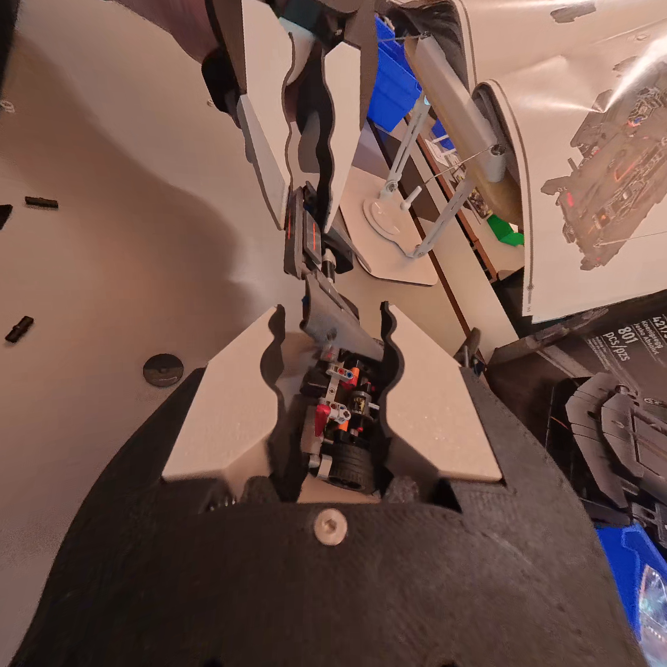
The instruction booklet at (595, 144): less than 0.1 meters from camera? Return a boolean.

false

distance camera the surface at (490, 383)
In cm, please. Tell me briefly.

The surface at (490, 383) has a depth from the camera of 41.2 centimeters.

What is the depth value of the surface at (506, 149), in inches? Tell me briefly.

The surface at (506, 149) is at a depth of 9.8 inches.

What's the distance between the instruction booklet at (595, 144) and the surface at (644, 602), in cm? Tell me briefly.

The instruction booklet at (595, 144) and the surface at (644, 602) are 34.1 centimeters apart.

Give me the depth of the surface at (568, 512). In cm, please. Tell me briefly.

Seen from the camera, the surface at (568, 512) lies at a depth of 5.6 centimeters.

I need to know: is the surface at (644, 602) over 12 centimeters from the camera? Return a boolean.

true

